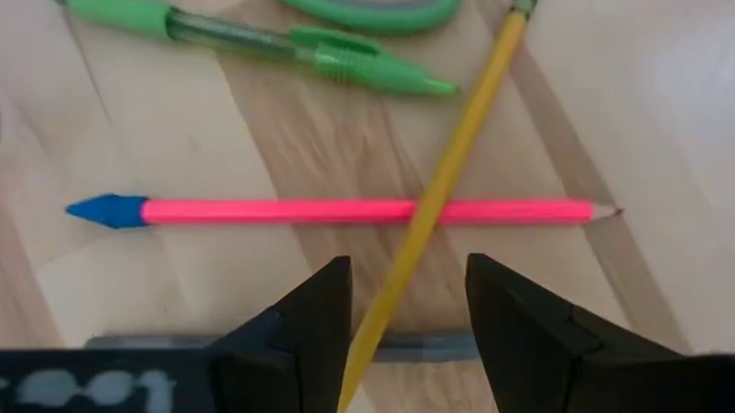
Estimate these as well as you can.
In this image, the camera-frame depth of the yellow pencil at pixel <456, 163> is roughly 131 mm.
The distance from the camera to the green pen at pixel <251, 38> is 134 mm.
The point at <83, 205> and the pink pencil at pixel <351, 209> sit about 86 mm from each other.
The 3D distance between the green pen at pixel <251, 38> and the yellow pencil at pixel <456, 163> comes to 79 mm.
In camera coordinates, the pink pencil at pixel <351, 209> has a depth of 132 mm.
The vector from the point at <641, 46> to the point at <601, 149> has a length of 39 mm.
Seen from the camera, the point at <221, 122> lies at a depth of 140 mm.
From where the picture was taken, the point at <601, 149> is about 136 mm away.
